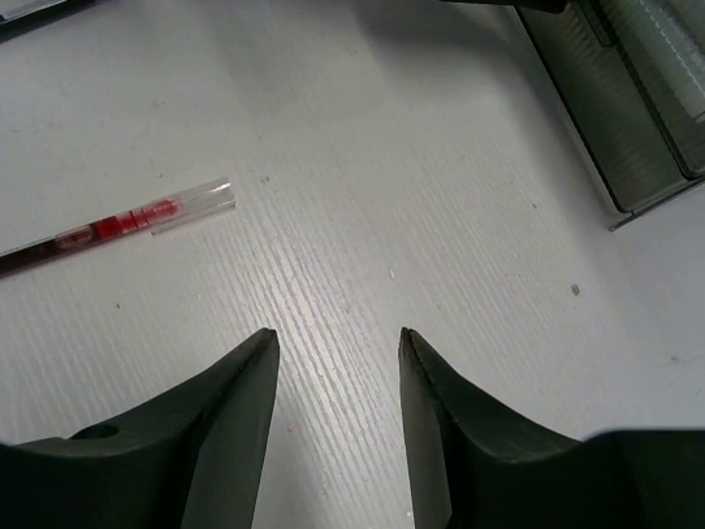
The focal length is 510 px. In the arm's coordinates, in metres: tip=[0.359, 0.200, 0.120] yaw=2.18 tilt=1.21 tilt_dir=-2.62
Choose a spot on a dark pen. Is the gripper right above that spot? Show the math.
Dark pen: pixel (29, 17)
Spot straight below the gripper: (294, 384)
Offset right in the image ≈ -0.149 m
Offset up in the image ≈ 0.182 m
Image right, in the arm's axes = (cos(yaw), sin(yaw)) = (cos(2.18), sin(2.18)) = (-0.572, 0.820)
Image up, in the arm's axes = (-sin(yaw), cos(yaw)) = (-0.820, -0.572)
Move = offset right * image right + offset up * image up = -0.149 * (-0.572, 0.820) + 0.182 * (-0.820, -0.572) = (-0.064, -0.226) m
Goal = tip + move = (0.359, 0.200) + (-0.064, -0.226) = (0.295, -0.026) m
Distance to move = sqrt((-0.064)^2 + (-0.226)^2) = 0.235 m
Lined up (within 0.02 m)? 0.235 >= 0.02, so no
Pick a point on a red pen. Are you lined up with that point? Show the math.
Red pen: pixel (86, 237)
Spot straight below the gripper: (294, 384)
Offset right in the image ≈ -0.102 m
Offset up in the image ≈ 0.063 m
Image right, in the arm's axes = (cos(yaw), sin(yaw)) = (cos(2.18), sin(2.18)) = (-0.572, 0.820)
Image up, in the arm's axes = (-sin(yaw), cos(yaw)) = (-0.820, -0.572)
Move = offset right * image right + offset up * image up = -0.102 * (-0.572, 0.820) + 0.063 * (-0.820, -0.572) = (0.007, -0.120) m
Goal = tip + move = (0.359, 0.200) + (0.007, -0.120) = (0.366, 0.080) m
Distance to move = sqrt(0.007^2 + (-0.120)^2) = 0.120 m
Lined up (within 0.02 m)? 0.120 >= 0.02, so no
